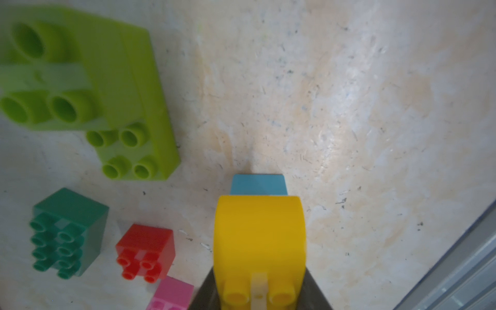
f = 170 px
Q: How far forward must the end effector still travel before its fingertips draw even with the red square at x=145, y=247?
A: 2.0 centimetres.
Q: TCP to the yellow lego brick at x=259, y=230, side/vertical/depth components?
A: 0.2 centimetres right, 3.9 centimetres up, 1.6 centimetres back.
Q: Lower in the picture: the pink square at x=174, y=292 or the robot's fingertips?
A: The pink square at x=174, y=292.
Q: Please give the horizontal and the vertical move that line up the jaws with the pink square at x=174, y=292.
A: 7.3 centimetres left, 8.0 centimetres down.
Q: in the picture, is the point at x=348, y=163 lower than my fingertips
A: No.
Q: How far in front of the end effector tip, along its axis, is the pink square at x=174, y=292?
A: 2.9 centimetres.
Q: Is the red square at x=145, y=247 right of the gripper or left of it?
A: Left.
